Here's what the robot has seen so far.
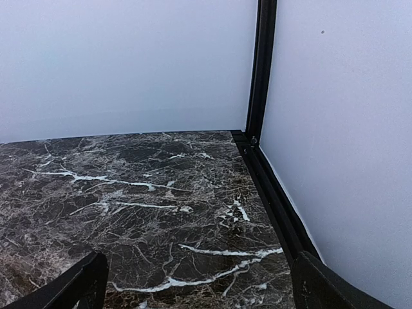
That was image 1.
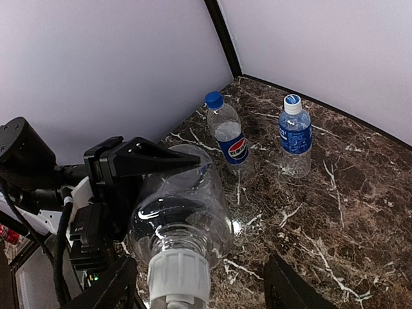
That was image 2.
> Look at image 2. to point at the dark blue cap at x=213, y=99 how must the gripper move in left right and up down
Right by 2.3 cm; up by 1.3 cm
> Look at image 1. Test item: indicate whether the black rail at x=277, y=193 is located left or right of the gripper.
Right
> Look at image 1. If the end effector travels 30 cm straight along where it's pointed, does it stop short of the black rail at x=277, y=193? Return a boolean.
False
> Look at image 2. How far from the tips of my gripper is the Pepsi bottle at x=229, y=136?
Around 34.9 cm
